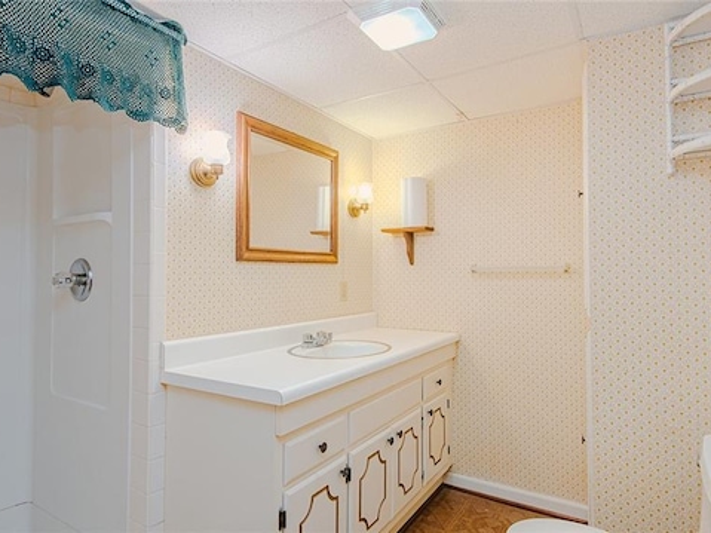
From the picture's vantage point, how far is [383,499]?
1.91 meters

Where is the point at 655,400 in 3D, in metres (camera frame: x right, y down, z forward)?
(1.10, 0.49, 1.65)

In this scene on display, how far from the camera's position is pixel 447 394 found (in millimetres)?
2560

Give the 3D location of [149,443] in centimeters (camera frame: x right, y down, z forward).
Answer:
(-75, 64, 163)

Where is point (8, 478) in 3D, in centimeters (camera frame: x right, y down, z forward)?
(-157, 96, 204)

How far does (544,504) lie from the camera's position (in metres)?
2.37

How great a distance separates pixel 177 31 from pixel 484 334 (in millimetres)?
2073

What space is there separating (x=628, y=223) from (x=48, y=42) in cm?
202

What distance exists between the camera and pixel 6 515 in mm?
2024

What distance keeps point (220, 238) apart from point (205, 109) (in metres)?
0.53

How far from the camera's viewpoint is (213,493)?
1.53 metres

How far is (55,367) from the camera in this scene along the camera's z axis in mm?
2023

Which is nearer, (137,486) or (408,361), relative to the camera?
(137,486)

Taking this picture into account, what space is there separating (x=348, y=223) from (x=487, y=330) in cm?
103

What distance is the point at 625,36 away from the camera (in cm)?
170

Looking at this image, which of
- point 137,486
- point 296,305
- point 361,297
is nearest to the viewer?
point 137,486

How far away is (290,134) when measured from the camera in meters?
2.26

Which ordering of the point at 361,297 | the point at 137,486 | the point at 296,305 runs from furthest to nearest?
the point at 361,297
the point at 296,305
the point at 137,486

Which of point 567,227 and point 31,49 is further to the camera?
point 567,227

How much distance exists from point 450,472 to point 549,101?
2142 millimetres

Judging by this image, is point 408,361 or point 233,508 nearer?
point 233,508

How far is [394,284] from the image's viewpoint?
2.87m

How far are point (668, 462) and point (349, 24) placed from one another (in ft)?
6.48
